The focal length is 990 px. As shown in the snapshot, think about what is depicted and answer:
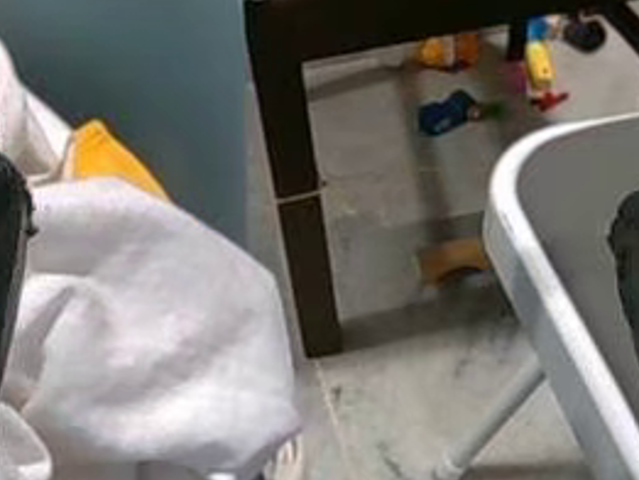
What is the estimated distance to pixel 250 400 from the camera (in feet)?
0.787

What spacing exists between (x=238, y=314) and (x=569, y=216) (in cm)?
33.5

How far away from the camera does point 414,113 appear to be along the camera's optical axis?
4.123ft

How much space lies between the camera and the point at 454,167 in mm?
1191

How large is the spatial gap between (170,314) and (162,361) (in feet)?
0.038

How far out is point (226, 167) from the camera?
16.69 inches

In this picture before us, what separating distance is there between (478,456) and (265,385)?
2.419 ft

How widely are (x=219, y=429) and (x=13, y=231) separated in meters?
0.139

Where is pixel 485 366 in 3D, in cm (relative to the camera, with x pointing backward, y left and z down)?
(-100.9, -16.5, 12.5)

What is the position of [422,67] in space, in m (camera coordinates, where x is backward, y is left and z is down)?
(-1.315, -0.136, -0.230)

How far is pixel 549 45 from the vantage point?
1.336 metres

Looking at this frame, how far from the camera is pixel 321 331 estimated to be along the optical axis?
1001 mm

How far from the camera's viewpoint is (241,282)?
0.256 metres

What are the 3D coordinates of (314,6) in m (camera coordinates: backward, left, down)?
(-0.731, 0.004, -0.175)

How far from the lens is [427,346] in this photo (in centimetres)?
103.0

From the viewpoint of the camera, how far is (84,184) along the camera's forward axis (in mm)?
239
